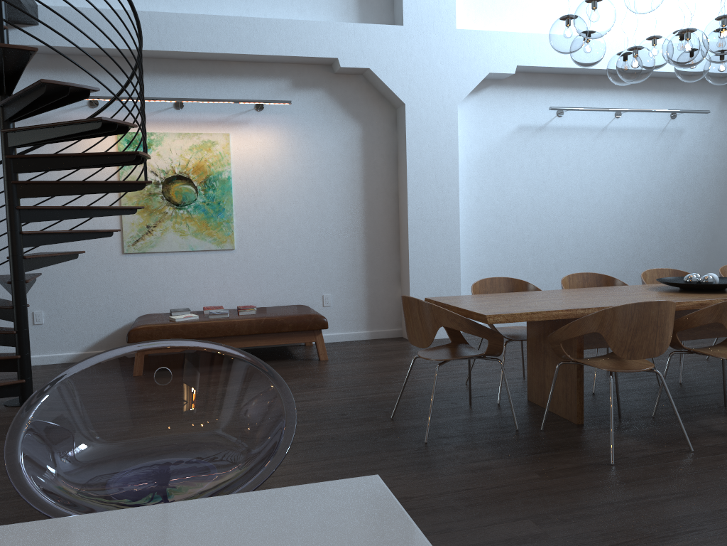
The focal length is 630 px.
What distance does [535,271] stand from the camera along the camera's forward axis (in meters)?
7.55

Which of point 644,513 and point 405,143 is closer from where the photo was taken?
point 644,513

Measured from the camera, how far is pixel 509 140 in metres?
7.35

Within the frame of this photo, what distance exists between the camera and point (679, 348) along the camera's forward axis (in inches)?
153

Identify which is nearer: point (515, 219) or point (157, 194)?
point (157, 194)

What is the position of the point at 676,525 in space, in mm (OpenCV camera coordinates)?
(1286, 1036, 2583)

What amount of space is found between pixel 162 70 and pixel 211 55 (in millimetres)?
528

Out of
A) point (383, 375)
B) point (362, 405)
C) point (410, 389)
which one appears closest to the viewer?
point (362, 405)

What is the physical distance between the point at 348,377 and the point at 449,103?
3.27 meters

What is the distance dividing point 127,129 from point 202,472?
152 inches

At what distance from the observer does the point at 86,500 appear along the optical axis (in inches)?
43.7

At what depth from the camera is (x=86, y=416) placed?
1.31m

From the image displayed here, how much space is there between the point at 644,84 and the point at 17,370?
745 centimetres

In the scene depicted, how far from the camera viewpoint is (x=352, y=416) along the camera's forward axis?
4208 mm

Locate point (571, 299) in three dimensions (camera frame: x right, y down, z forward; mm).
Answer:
(1348, 172, 4072)

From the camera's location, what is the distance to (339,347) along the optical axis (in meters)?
6.64

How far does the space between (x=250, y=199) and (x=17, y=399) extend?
9.49ft

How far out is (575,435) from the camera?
370 cm

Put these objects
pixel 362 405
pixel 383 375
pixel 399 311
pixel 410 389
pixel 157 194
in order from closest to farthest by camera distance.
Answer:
pixel 362 405, pixel 410 389, pixel 383 375, pixel 157 194, pixel 399 311

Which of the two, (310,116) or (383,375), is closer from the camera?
(383,375)

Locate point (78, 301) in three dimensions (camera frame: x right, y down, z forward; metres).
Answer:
(-2.82, 0.28, 6.24)

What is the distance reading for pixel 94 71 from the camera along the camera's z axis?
6149mm

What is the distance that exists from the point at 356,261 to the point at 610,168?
11.2 ft
